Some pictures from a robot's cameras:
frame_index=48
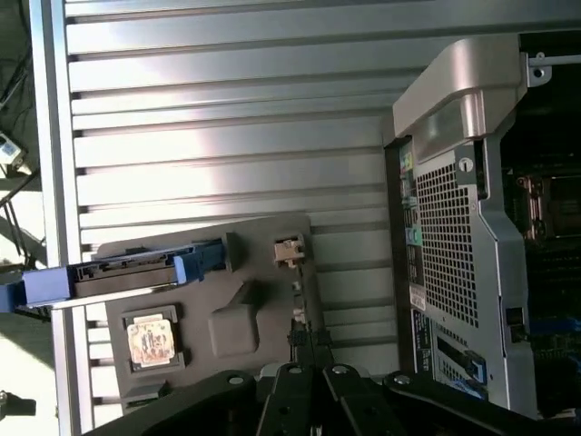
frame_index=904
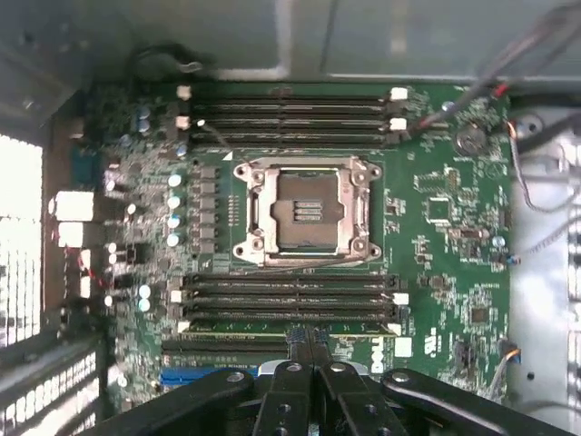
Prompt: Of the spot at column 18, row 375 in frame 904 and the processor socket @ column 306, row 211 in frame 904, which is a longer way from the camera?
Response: The processor socket @ column 306, row 211 in frame 904.

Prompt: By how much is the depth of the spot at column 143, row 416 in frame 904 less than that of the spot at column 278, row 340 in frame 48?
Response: 0.285 metres.

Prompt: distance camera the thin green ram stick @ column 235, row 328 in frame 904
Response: 0.251 metres.

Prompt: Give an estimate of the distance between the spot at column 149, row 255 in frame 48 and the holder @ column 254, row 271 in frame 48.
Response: 0.158 metres.

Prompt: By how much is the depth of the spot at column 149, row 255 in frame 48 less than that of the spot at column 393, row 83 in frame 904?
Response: 0.035 metres.

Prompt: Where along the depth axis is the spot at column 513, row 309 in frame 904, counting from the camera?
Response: 0.262 metres.

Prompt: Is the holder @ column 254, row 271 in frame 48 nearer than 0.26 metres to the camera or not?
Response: No.

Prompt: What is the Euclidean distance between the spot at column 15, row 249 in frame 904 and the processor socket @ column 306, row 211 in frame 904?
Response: 0.175 metres.

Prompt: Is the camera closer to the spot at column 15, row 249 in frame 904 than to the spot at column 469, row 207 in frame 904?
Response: Yes.

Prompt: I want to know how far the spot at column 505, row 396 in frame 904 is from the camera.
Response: 0.253 metres.

